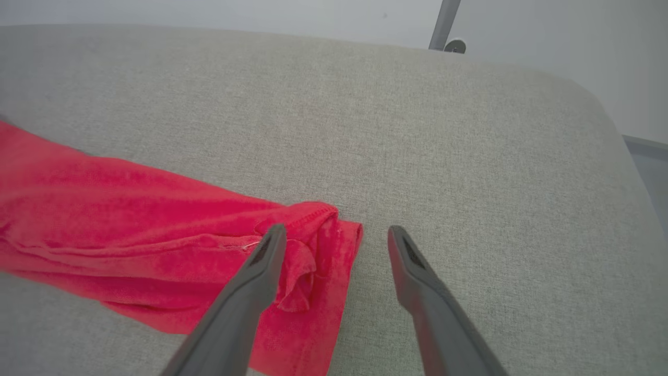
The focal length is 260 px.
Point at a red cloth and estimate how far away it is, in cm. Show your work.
Pixel: (123, 233)
Edge pixels: (145, 322), (181, 176)
Apparent span = sqrt((181 - 145)^2 + (322 - 176)^2) = 150 px
Real span: about 10.4 cm
Depth = focal length * real span / apparent span = 260 * 10.4 / 150 = 18.0 cm
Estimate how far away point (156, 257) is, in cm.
17.0
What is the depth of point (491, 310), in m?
0.176
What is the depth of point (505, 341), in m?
0.168
